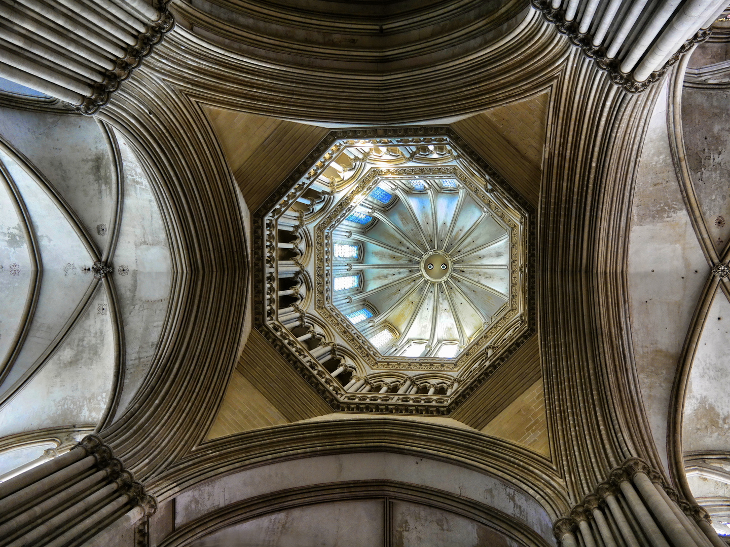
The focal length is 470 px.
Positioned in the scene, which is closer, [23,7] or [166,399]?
[23,7]

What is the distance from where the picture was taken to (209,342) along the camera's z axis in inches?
447

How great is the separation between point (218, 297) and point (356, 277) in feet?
29.5

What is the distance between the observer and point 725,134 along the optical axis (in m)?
9.57

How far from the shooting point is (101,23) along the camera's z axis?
666 cm

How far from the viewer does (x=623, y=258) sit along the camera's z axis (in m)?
10.3

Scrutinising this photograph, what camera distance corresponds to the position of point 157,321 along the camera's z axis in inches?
456

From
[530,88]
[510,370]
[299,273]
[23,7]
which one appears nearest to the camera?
[23,7]

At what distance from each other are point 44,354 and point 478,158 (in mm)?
11922

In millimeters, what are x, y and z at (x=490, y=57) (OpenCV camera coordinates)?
(2464, -4247, 9157)

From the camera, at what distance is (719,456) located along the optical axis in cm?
1067

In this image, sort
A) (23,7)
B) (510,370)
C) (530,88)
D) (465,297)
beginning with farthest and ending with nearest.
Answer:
(465,297), (510,370), (530,88), (23,7)

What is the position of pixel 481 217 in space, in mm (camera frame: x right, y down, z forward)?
(5101, -2470, 20361)

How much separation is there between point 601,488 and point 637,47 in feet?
21.8

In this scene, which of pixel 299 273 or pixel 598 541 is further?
pixel 299 273

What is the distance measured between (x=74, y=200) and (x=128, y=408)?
5347 mm

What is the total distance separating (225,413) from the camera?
424 inches

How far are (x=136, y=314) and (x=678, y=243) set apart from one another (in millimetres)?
12773

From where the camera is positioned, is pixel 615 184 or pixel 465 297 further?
pixel 465 297

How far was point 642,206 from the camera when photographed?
33.0 feet

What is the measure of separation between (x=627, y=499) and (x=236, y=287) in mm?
9113

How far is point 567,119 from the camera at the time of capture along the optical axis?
9309mm

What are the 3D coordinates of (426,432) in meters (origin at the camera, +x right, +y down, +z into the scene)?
(1.40, 3.61, 10.57)
